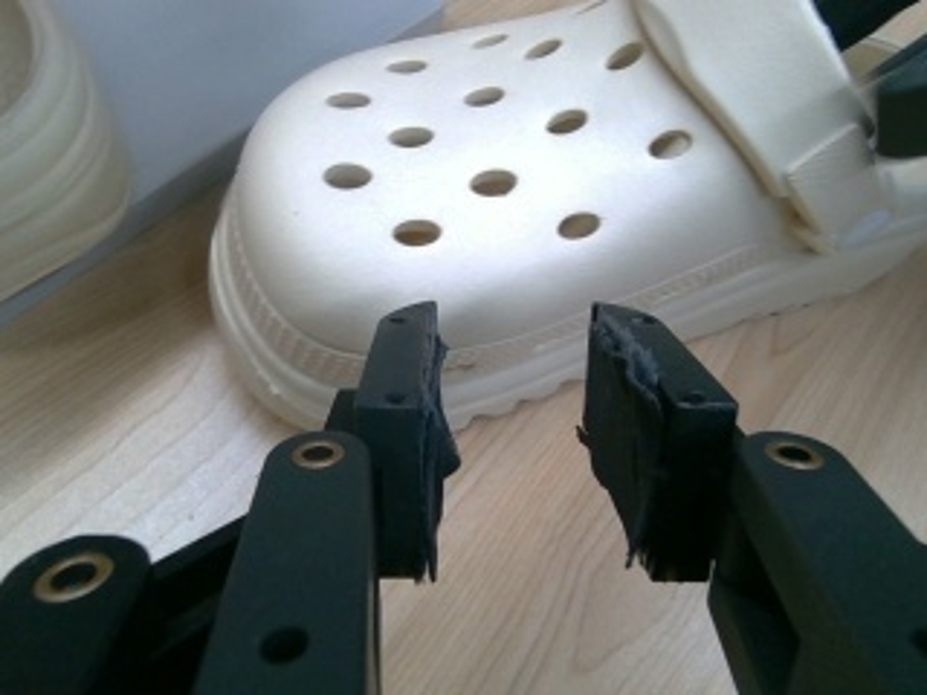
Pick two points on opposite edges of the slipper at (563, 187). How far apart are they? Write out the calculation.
Real size ~ 14.5 cm
Edge pixels: (215, 304), (858, 90)
Size in the image = sqrt((858 - 215)**2 + (304 - 90)**2) = 678 px
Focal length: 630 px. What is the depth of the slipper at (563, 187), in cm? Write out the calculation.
Distance = focal length * real size / size in the image = 630 * 14.5 / 678 = 13.5 cm
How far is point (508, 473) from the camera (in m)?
0.18
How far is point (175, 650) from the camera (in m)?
0.07
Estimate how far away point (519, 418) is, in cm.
18.8
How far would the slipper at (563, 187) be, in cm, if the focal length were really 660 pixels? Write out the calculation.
Distance = focal length * real size / size in the image = 660 * 14.5 / 678 = 14.1 cm
